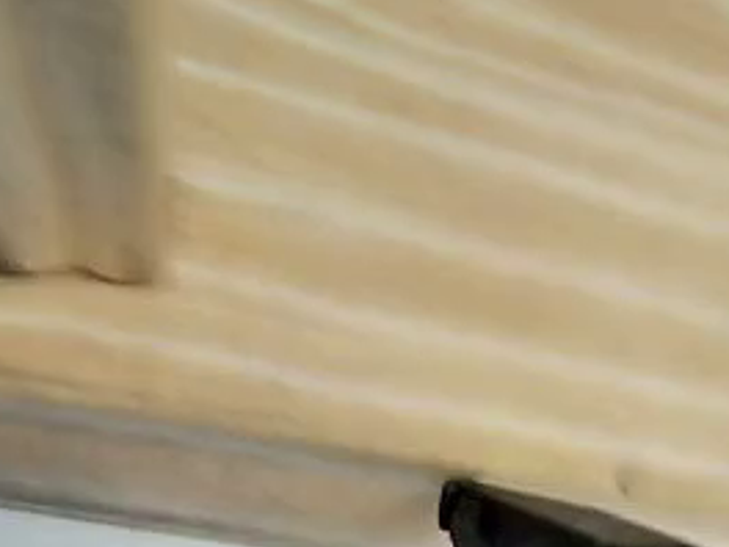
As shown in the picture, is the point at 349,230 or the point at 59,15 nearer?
the point at 59,15

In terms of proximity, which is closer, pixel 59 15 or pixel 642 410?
pixel 59 15

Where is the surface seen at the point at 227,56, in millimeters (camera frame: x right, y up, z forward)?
(-20, 31, 125)

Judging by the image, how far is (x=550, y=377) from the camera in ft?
0.362

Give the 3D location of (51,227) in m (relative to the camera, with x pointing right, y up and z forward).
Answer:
(-0.034, 0.005, 0.088)

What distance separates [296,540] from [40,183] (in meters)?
0.063

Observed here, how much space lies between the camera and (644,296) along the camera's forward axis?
12.3 cm

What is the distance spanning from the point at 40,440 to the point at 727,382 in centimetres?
8.7

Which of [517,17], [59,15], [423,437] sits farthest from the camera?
[517,17]

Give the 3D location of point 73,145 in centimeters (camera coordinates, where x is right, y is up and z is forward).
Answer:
(-2.7, 1.2, 7.8)

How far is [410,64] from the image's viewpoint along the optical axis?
5.36 inches

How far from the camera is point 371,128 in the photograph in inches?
4.92

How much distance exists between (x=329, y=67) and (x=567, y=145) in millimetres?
36

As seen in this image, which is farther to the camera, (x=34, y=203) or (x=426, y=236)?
(x=426, y=236)

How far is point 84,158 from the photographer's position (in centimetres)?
8.0

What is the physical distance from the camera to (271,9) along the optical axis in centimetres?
13.4

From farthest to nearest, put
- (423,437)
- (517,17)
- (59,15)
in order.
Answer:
(517,17), (423,437), (59,15)

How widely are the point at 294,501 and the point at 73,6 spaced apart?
0.216 ft

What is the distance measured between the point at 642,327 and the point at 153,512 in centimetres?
6.9

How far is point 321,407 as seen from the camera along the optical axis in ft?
0.322

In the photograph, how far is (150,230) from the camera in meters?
0.091

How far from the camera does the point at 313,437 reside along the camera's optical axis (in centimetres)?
9.7

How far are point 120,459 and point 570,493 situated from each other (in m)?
0.054
